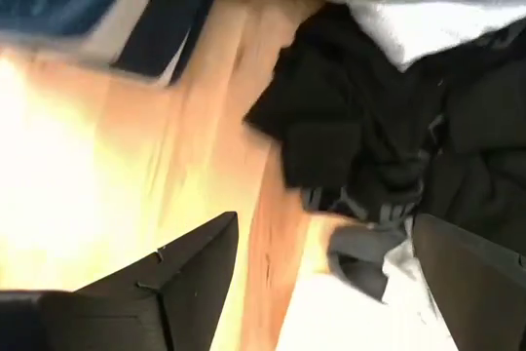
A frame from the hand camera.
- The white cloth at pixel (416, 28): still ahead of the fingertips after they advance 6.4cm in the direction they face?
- Yep.
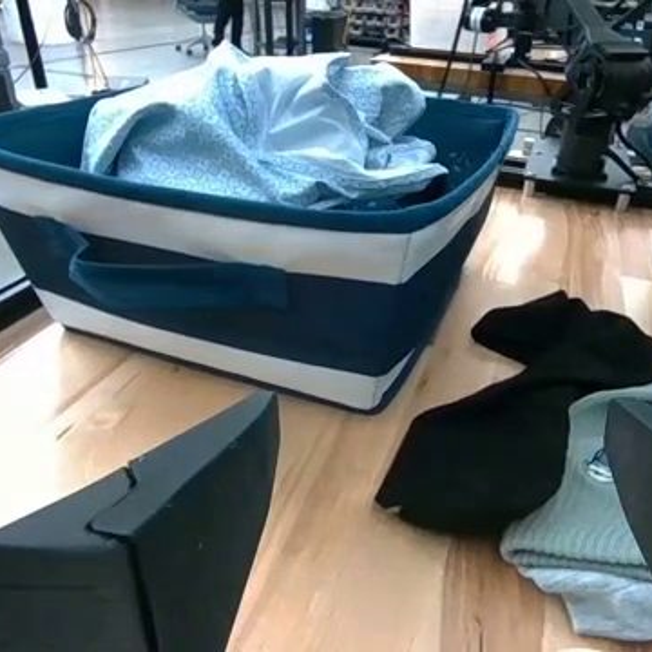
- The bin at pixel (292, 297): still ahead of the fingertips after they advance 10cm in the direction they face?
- Yep.
